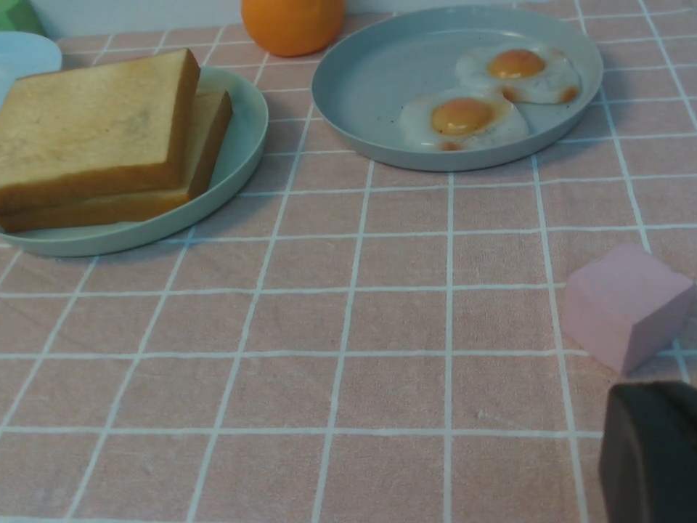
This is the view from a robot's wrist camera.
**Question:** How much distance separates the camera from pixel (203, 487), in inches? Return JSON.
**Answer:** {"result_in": 10.2}

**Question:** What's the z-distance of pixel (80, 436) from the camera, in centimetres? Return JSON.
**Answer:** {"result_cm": 28.5}

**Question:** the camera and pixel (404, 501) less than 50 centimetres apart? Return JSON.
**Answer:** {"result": true}

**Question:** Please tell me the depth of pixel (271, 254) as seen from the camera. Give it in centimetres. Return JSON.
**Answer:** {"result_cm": 35.3}

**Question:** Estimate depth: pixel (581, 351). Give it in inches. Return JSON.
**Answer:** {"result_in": 10.9}

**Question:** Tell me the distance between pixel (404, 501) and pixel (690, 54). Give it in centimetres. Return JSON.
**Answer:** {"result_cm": 37.1}

